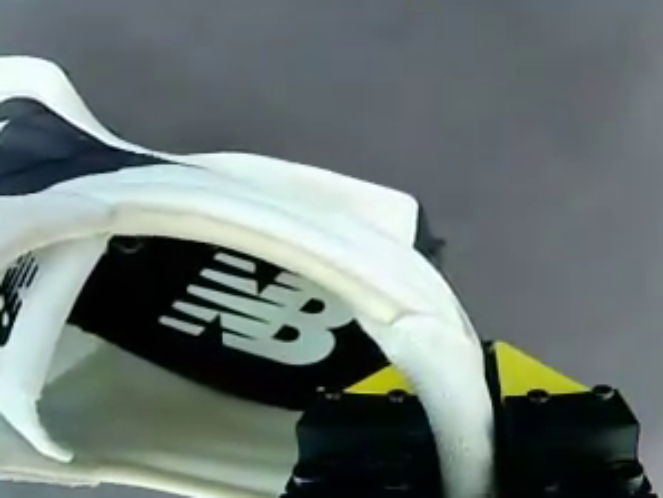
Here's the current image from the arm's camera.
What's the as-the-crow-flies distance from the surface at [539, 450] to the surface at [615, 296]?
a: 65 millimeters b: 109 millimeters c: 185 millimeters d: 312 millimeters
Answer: d
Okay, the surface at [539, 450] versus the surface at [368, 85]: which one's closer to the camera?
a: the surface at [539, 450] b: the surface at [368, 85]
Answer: a
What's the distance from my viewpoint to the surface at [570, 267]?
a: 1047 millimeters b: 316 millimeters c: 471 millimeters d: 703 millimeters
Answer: b
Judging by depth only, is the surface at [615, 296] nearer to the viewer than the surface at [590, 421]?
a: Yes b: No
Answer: b
